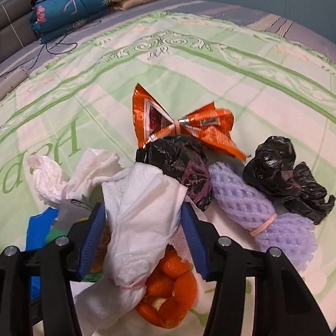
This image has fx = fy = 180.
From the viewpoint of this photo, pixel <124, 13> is 977 mm away.
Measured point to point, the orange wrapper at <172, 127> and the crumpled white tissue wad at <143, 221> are 116 mm apart.
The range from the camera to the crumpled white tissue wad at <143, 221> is 106 mm.
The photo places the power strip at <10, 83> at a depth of 506 mm.
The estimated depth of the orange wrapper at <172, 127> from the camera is 191 mm.
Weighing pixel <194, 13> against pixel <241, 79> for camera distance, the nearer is pixel <241, 79>.
